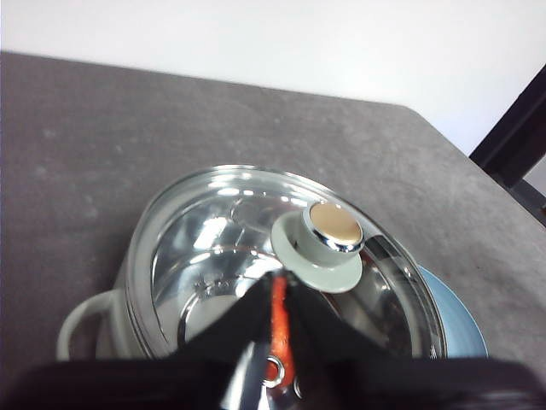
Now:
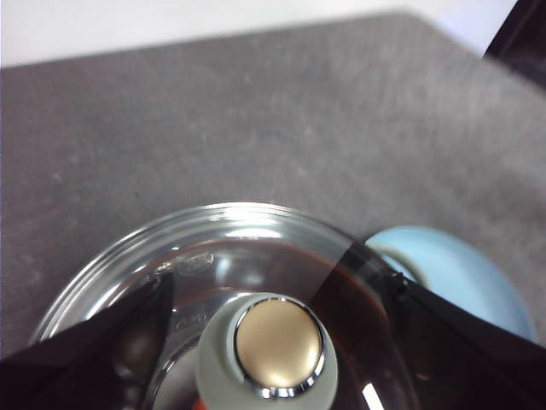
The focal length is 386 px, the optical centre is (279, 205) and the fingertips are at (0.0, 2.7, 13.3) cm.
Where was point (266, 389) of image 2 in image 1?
[328, 244]
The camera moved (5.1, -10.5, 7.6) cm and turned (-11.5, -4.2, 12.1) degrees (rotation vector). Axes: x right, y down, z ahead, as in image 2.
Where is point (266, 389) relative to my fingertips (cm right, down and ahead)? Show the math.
Match in image 1: (328, 244)
Lens distortion: small
Corrected for the turn = (328, 244) rotated by (11.5, 4.2, -12.1) degrees = (356, 152)
Parallax in y = 152 - 389 = -237 px
Pixels from centre = 152 - 205 = -53 px
Depth = (focal length * move down - pixels from centre * move ahead) / parallax = (386 * (-10.5) - (-53) * 7.6) / (-237) = (-4053 - (-402.8)) / (-237) = -3650.2 / (-237) = 15.4 cm
Right of the camera = (x - centre x) * depth / focal length = (266 - 279) * 15.4 / 386 = -0.5 cm
Down from the camera = (y - centre y) * depth / focal length = (389 - 205) * 15.4 / 386 = 7.3 cm
Offset = (right, down, depth) - fingertips = (-0.5, 7.3, 15.4) - (0.0, 2.7, 13.3) = (-0.5, 4.6, 2.1) cm
Between the fingers? no
